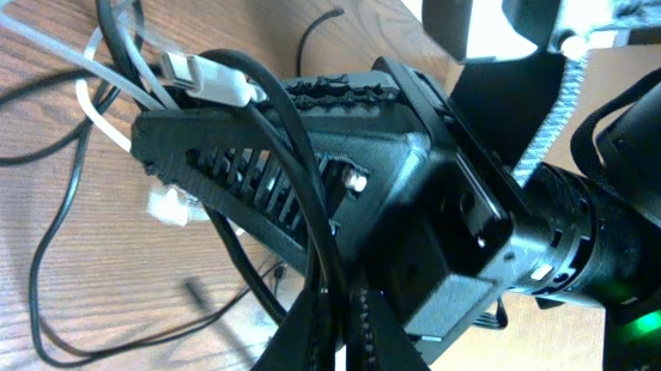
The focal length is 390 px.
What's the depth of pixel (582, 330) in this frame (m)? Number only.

0.80

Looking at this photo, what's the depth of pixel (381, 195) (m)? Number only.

0.11

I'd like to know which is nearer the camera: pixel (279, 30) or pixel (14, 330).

pixel (14, 330)

